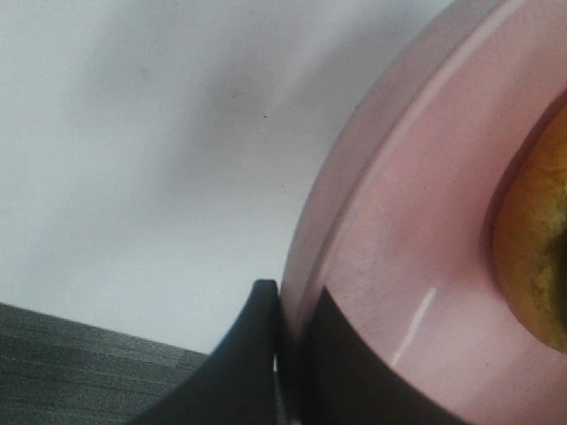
Question: Find the depth of the point at column 301, row 309. Roughly is fine.
Answer: roughly 10 centimeters

Question: Find the distance between the point at column 168, row 260 and the point at column 301, row 309. Roughly is fine.
Answer: roughly 13 centimeters

Question: Determine whether the point at column 236, row 174 or the point at column 399, row 294 is closer to the camera.
Answer: the point at column 399, row 294

